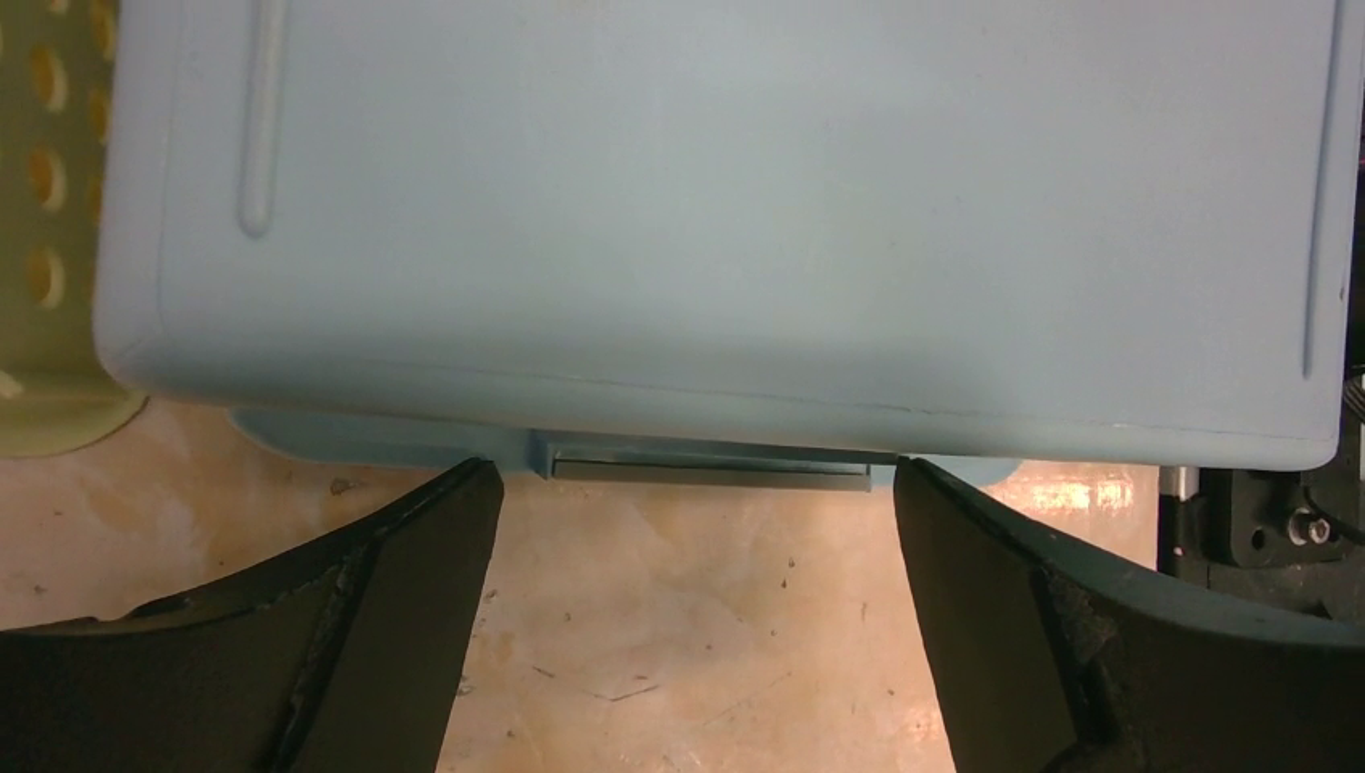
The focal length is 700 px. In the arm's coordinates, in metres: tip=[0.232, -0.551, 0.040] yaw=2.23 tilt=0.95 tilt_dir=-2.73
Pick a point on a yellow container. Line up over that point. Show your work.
Yellow container: pixel (44, 240)
Spot straight below the gripper: (669, 470)
Gap right in the image ≈ -0.108 m
Gap up in the image ≈ 0.039 m
Image right, in the arm's axes = (cos(yaw), sin(yaw)) = (cos(2.23), sin(2.23)) = (-0.612, 0.790)
Image up, in the arm's axes = (-sin(yaw), cos(yaw)) = (-0.790, -0.612)
Move = gap right × image right + gap up × image up = -0.108 × (-0.612, 0.790) + 0.039 × (-0.790, -0.612) = (0.035, -0.109) m
New position = tip + move = (0.232, -0.551) + (0.035, -0.109) = (0.267, -0.660) m
Length of the move = √(0.035² + (-0.109)²) = 0.114 m
Already lined up (within 0.02 m)? 0.114 ≥ 0.02, so no
